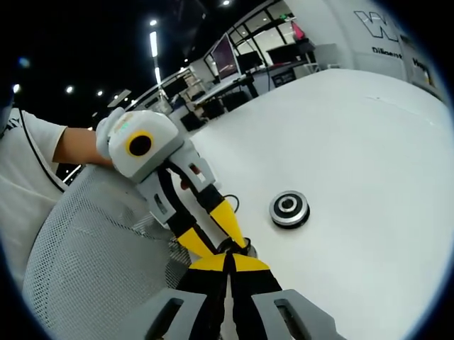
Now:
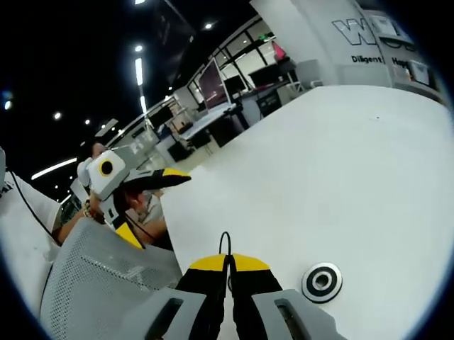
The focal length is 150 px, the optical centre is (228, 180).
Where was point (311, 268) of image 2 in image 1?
[279, 195]
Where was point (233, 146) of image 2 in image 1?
[239, 112]
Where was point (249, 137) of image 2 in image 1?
[256, 104]
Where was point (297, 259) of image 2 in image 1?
[272, 191]
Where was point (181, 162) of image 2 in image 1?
[194, 131]
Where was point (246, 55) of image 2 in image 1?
[265, 33]
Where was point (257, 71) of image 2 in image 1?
[275, 49]
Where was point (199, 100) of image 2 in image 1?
[215, 73]
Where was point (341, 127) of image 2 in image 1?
[338, 101]
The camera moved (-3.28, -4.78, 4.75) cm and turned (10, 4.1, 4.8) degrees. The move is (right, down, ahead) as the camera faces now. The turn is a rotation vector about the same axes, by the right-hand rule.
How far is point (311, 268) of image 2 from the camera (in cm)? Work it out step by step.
Match in image 1: (279, 195)
Lens distortion: too large to triangulate
Depth ~ 11.3 cm
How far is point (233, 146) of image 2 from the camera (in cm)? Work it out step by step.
Match in image 1: (239, 112)
Lens distortion: too large to triangulate
Depth ~ 51.9 cm
